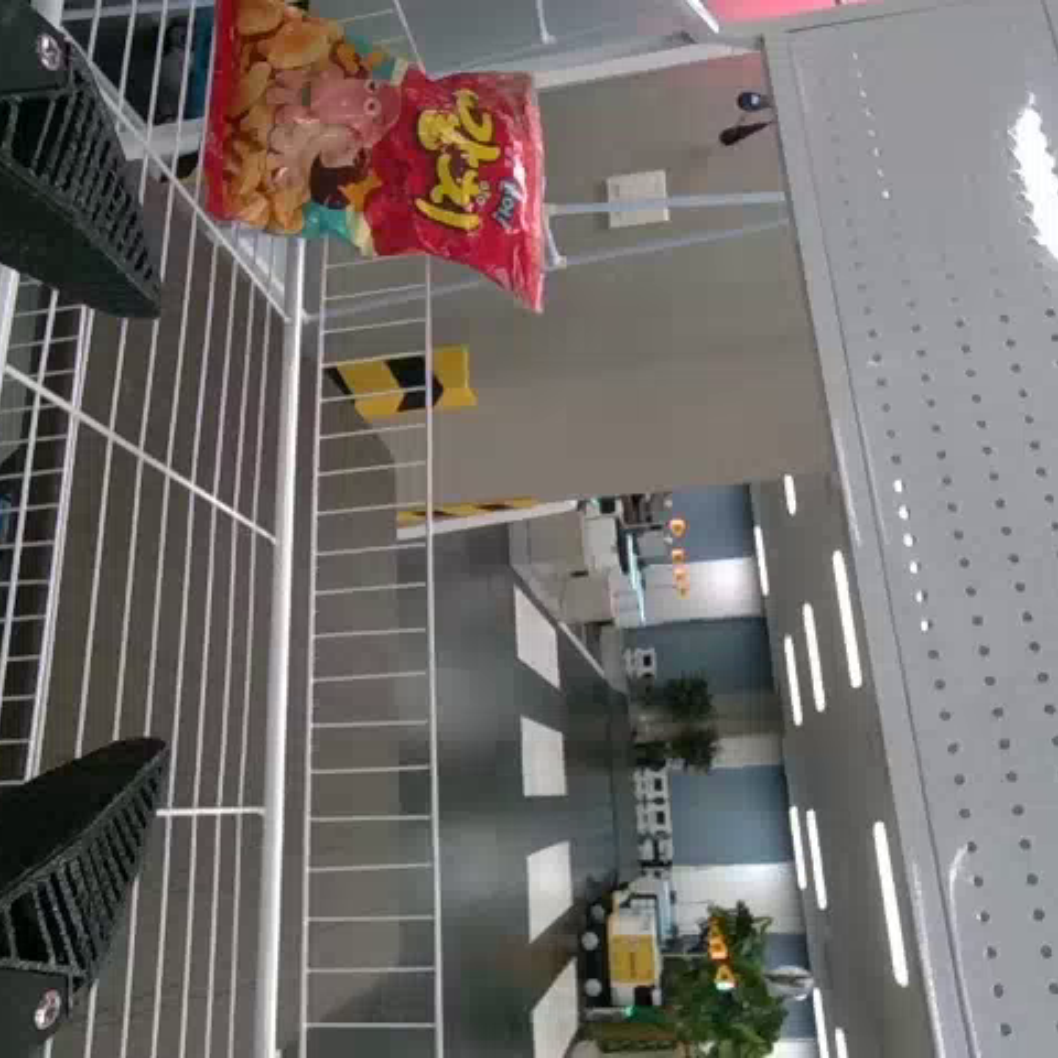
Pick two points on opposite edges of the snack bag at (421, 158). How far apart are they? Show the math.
Real size ≈ 21.1 cm
Opposite edges: (212, 98), (540, 193)
Size in pixels = sqrt((540 - 212)^2 + (193 - 98)^2) = 341 px
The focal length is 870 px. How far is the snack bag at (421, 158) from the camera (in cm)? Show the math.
Depth = focal length * real size / size in pixels = 870 * 21.1 / 341 = 53.8 cm
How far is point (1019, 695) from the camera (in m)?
0.448
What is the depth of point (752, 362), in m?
1.698
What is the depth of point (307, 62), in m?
0.529
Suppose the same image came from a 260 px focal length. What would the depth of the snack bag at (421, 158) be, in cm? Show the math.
Depth = focal length * real size / size in pixels = 260 * 21.1 / 341 = 16.1 cm
